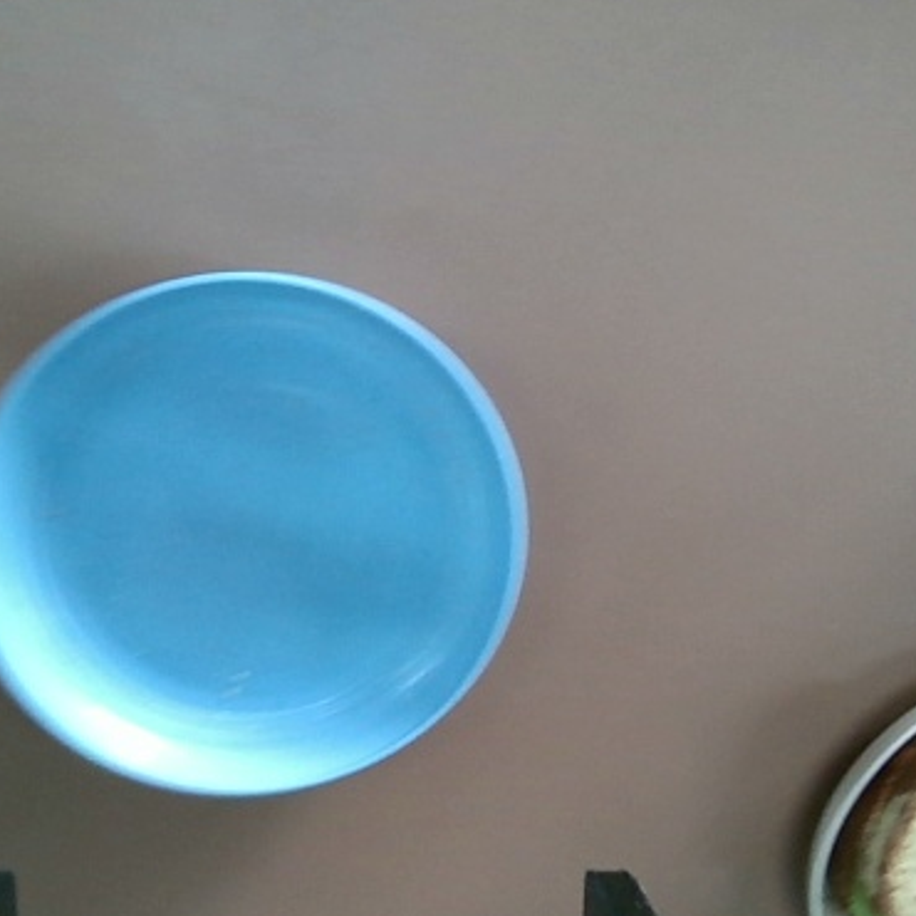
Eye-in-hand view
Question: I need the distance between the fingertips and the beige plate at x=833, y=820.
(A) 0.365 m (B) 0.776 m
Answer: (A)

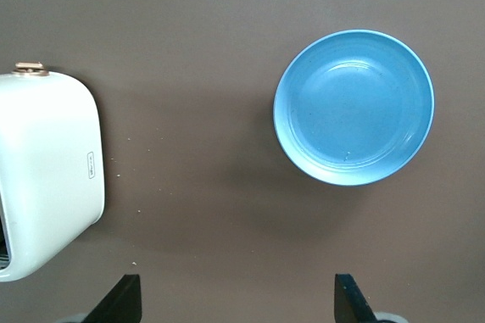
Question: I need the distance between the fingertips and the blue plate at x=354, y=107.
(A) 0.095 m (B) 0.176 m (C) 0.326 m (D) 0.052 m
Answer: (C)

